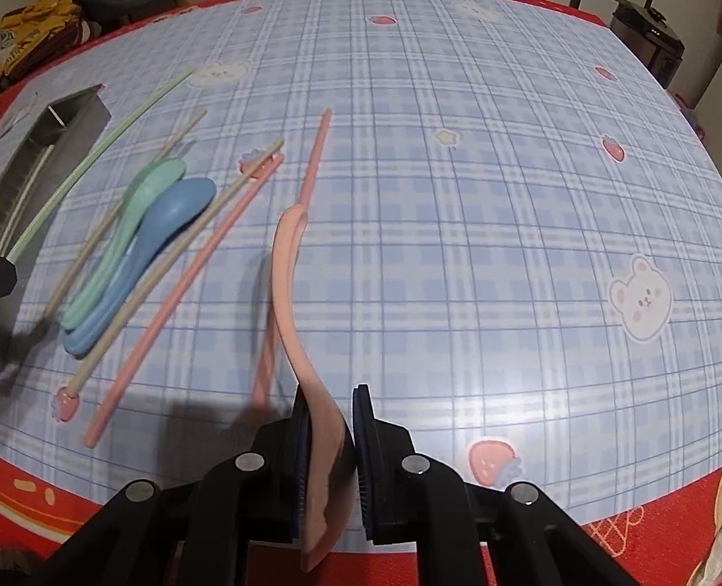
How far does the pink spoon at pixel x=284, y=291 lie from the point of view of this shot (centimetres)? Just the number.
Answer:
13.6
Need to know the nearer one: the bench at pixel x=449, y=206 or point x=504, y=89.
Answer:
bench at pixel x=449, y=206
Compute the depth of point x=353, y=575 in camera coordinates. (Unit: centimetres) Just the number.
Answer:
13.6
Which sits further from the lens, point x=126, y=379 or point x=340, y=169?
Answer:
point x=340, y=169
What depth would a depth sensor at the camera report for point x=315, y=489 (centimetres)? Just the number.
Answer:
9.7
